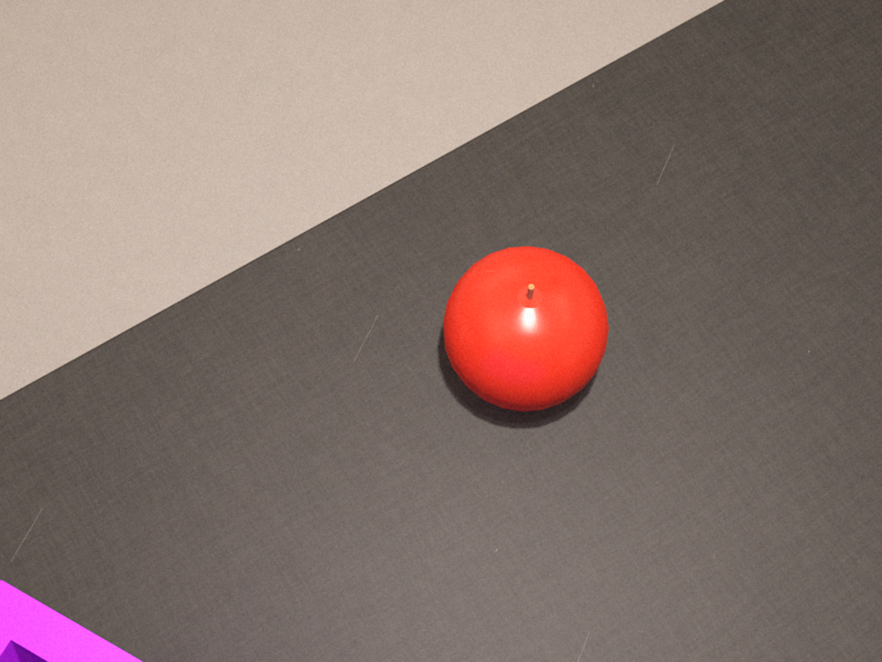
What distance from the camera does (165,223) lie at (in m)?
1.352

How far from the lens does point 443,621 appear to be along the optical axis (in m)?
0.525

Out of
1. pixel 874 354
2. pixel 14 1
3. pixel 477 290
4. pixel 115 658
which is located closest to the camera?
pixel 115 658

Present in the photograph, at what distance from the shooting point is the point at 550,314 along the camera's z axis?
508mm

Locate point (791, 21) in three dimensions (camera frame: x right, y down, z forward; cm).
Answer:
(18.6, -16.4, 64.6)

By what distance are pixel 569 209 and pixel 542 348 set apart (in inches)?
4.70

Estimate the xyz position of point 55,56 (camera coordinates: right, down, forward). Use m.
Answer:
(-0.457, -0.325, 1.441)

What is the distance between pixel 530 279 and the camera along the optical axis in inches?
20.24

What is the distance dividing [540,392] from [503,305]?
41mm

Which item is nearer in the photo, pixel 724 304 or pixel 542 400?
pixel 542 400

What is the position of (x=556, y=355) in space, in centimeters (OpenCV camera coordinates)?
(4.8, 1.0, 50.9)

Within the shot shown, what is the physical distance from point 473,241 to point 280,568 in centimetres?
18.3

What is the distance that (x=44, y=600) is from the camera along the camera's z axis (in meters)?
0.530

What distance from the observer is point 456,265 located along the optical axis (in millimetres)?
591

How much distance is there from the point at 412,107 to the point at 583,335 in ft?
3.074

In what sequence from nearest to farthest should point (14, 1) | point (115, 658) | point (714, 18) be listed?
point (115, 658)
point (714, 18)
point (14, 1)

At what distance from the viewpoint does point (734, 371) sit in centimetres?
56.8

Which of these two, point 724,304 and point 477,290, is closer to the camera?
point 477,290

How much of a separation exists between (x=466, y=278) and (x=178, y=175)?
91.4 centimetres

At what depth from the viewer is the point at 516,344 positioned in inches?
19.96

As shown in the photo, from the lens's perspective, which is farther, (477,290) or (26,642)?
(477,290)

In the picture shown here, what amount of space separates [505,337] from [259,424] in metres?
0.129

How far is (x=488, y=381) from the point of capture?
0.518 m
